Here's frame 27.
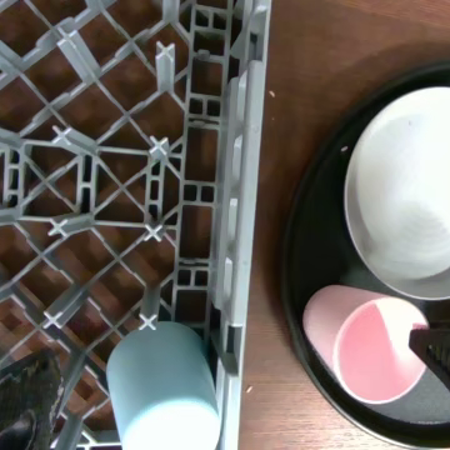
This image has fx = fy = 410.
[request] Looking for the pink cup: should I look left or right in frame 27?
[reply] Right.
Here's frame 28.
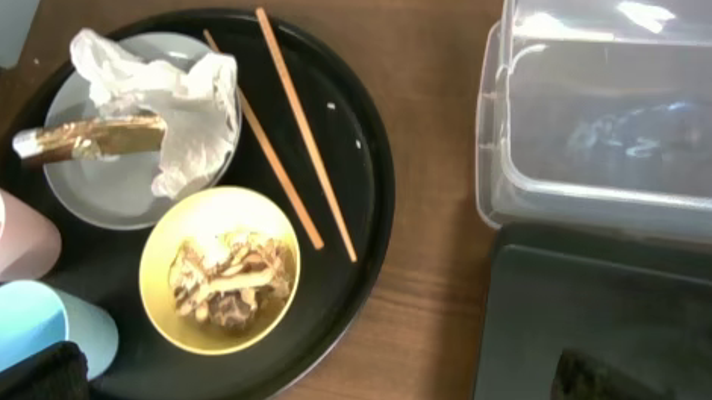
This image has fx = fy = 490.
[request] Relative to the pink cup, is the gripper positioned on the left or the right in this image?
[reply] Right.
